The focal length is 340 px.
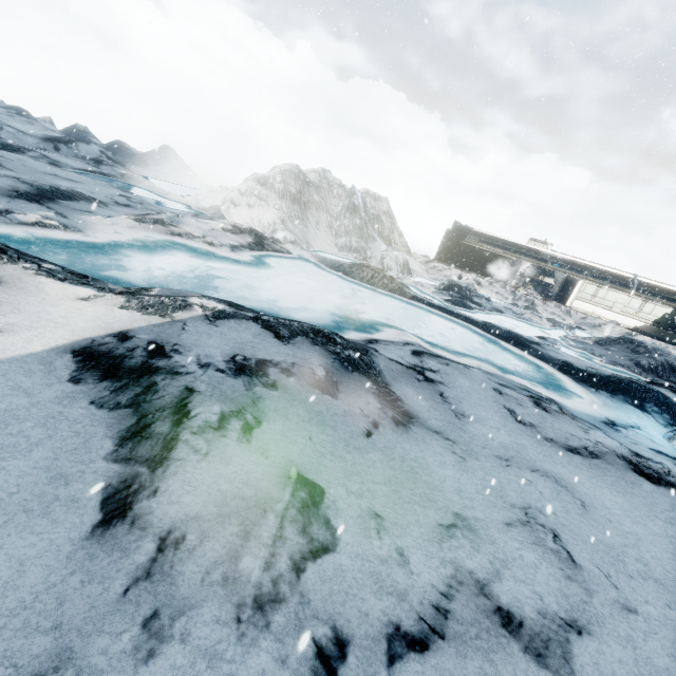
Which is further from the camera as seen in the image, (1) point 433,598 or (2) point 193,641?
(1) point 433,598

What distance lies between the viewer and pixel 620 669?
9.59ft

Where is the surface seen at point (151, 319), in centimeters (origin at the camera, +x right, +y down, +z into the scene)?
(-294, -29, 534)

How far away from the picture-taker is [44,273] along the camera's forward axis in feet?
18.2

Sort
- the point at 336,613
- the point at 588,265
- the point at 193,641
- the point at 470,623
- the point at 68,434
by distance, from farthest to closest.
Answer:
1. the point at 588,265
2. the point at 68,434
3. the point at 470,623
4. the point at 336,613
5. the point at 193,641

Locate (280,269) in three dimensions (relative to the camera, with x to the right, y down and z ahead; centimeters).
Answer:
(-263, -311, 1542)

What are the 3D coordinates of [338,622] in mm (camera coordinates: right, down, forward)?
(4, 2089, 2480)

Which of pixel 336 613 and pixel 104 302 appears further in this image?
pixel 104 302

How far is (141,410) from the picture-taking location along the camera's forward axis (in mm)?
3721

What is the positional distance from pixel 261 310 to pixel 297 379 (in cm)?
523

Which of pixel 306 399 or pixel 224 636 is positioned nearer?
pixel 224 636

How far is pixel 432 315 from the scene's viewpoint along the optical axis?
1616cm

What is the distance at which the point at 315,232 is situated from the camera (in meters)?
26.2

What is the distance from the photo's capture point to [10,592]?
2.15m

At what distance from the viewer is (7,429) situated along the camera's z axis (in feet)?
10.4

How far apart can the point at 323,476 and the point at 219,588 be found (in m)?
1.51

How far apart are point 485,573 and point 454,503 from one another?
85 cm

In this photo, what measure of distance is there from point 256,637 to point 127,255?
38.2 feet

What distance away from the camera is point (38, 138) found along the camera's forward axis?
30.5 meters

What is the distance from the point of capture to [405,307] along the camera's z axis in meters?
16.2

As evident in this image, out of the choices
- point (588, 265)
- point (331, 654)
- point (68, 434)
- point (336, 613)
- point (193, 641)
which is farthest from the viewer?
point (588, 265)

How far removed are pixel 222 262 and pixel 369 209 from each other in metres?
20.9

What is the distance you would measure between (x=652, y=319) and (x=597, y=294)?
463 centimetres
